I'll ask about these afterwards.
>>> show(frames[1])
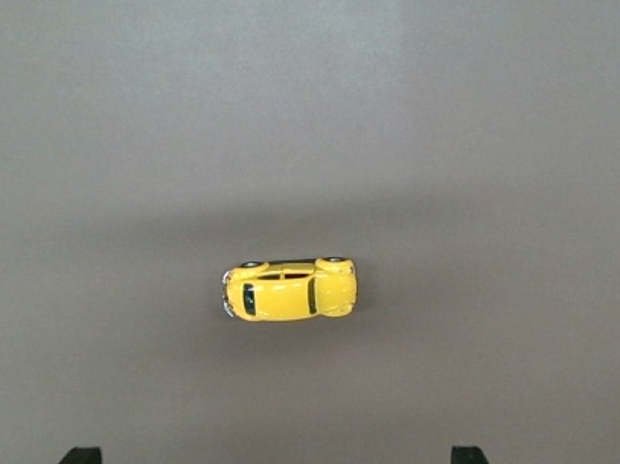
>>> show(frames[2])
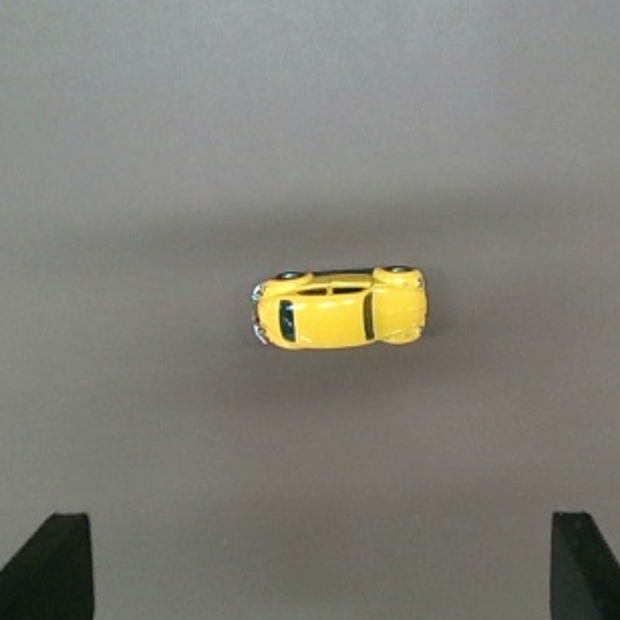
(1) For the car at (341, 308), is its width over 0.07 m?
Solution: no
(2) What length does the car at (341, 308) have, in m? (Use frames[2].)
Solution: approximately 0.110 m
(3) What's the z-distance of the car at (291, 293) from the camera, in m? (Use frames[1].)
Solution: approximately 0.462 m
